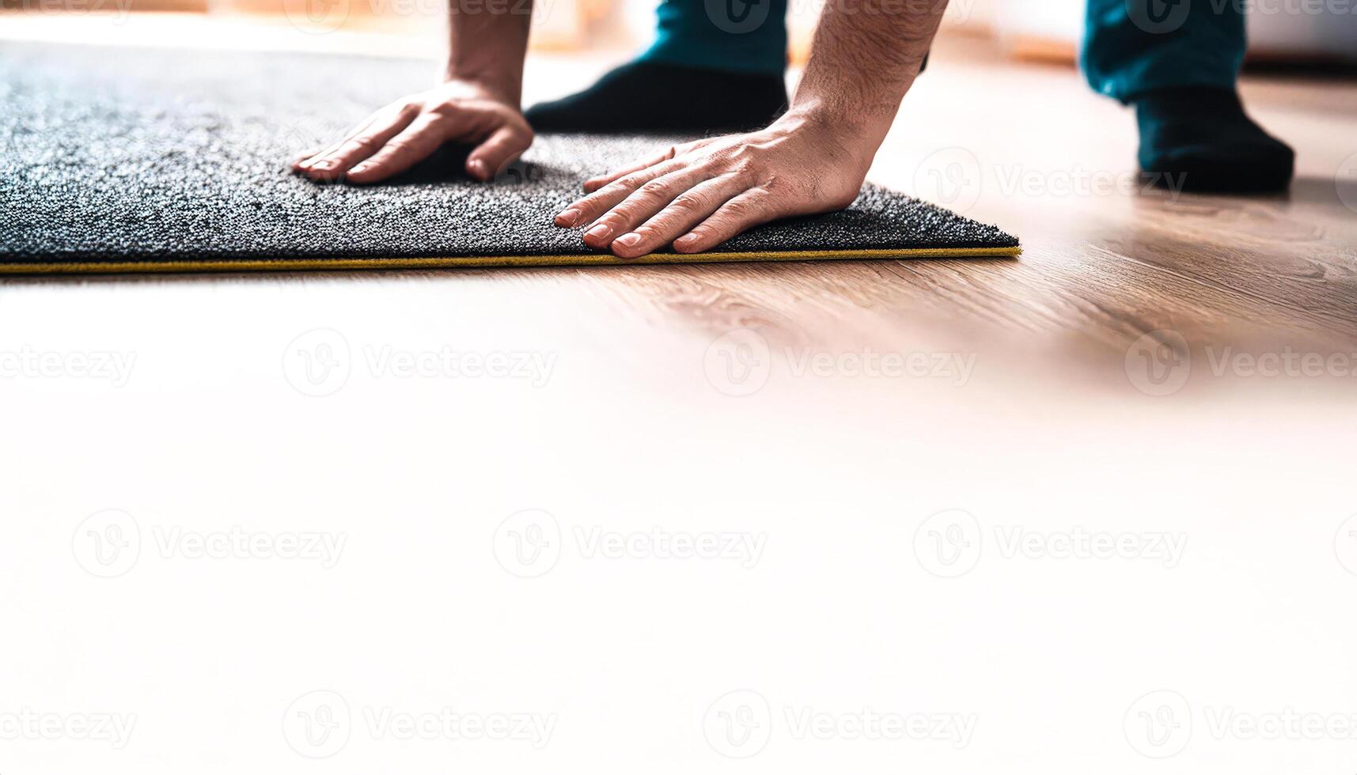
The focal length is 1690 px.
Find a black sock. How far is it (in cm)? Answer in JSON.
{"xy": [665, 102], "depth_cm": 142.1}
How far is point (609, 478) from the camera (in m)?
0.68
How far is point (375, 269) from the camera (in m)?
0.89
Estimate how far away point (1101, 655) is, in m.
0.61
